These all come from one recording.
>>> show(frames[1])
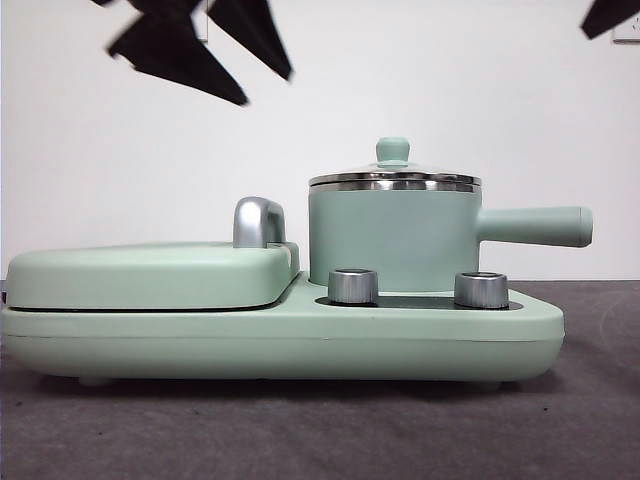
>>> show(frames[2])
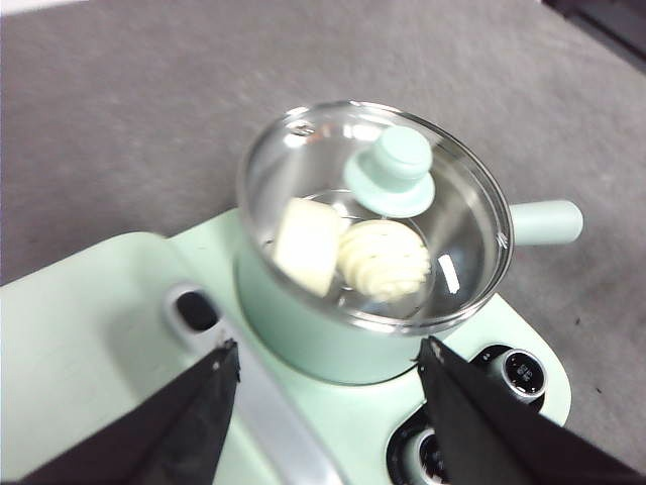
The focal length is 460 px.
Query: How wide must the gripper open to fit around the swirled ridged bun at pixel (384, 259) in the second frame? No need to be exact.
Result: 6 cm.
